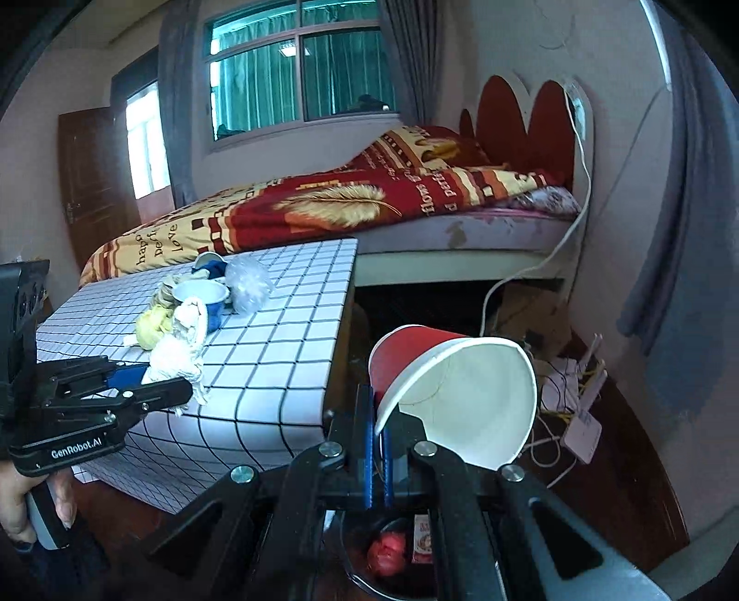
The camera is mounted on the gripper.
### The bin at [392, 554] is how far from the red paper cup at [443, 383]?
0.458m.

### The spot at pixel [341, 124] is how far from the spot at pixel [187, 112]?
1.362m.

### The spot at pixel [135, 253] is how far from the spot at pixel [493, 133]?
1.688m.

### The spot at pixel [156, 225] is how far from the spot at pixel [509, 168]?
1.316m.

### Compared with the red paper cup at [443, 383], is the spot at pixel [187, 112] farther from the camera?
Yes.

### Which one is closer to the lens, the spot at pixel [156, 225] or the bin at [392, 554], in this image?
The bin at [392, 554].

